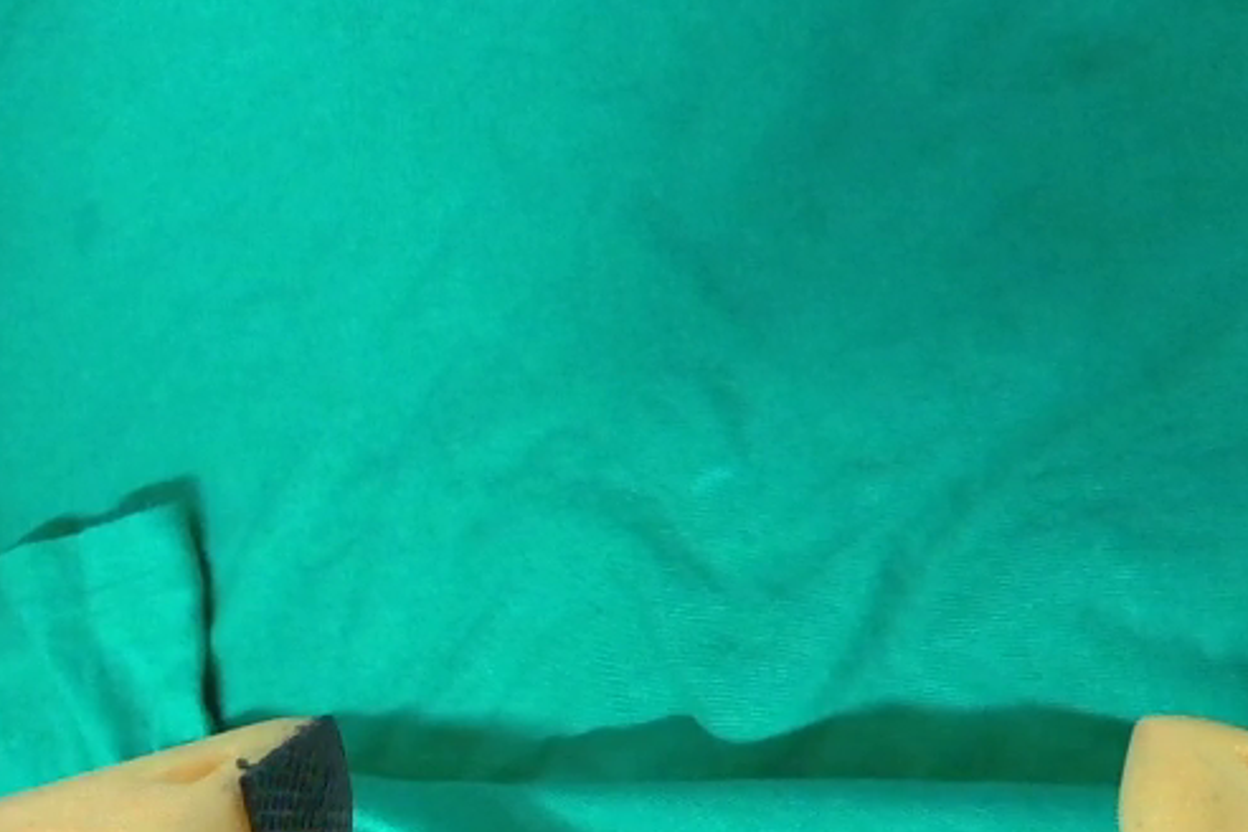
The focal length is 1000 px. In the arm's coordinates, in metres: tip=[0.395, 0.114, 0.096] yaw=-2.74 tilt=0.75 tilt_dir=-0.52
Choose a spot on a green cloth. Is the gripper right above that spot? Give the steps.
Green cloth: pixel (741, 310)
Going straight down, the gripper lands at: (978, 658)
Error right in the image ≈ -0.044 m
Error up in the image ≈ 0.063 m
Image right, in the arm's axes = (cos(yaw), sin(yaw)) = (cos(-2.74), sin(-2.74)) = (-0.920, -0.391)
Image up, in the arm's axes = (-sin(yaw), cos(yaw)) = (0.391, -0.920)
Move = error right × image right + error up × image up = -0.044 × (-0.920, -0.391) + 0.063 × (0.391, -0.920) = (0.065, -0.041) m
Goal = tip + move = (0.395, 0.114) + (0.065, -0.041) = (0.460, 0.073) m
Distance to move = √(0.065² + (-0.041)²) = 0.077 m
Lined up (within 0.02 m)? 0.077 ≥ 0.02, so no
